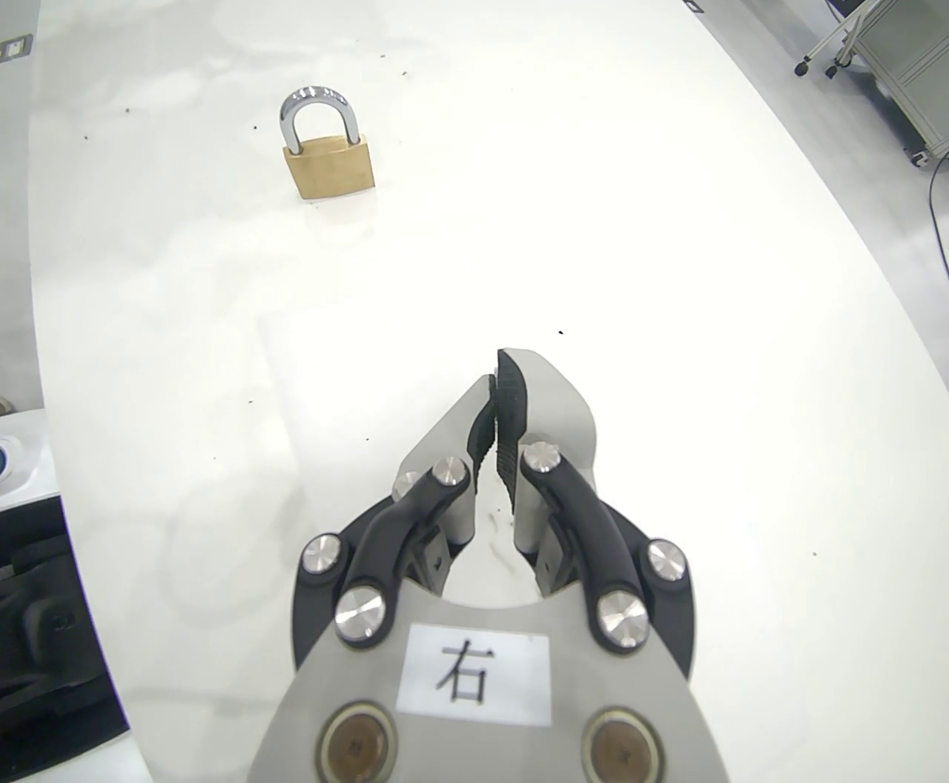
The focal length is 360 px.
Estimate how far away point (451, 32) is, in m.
0.277
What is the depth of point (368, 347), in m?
0.194
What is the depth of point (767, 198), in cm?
28.9
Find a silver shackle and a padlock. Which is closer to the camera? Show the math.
Silver shackle: pixel (305, 96), depth ≈ 16.1 cm
Padlock: pixel (328, 167), depth ≈ 19.7 cm
Compare the depths: 16.1 < 19.7
Closer: silver shackle
